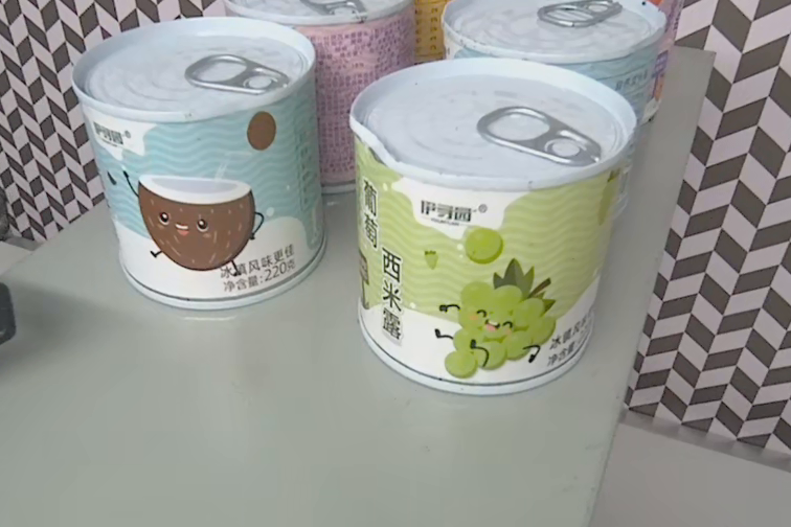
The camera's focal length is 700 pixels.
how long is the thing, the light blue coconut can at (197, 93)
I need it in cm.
Physically, the light blue coconut can at (197, 93) is about 10 cm in length.
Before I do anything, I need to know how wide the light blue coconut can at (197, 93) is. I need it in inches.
The real width of the light blue coconut can at (197, 93) is roughly 3 in.
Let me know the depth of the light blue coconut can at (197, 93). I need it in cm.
The z-distance from the camera to the light blue coconut can at (197, 93) is 20 cm.
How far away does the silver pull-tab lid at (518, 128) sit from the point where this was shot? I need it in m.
The z-distance from the camera to the silver pull-tab lid at (518, 128) is 0.18 m.
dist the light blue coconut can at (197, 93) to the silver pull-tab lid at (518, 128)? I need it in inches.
The light blue coconut can at (197, 93) and the silver pull-tab lid at (518, 128) sit about 4 in from each other.
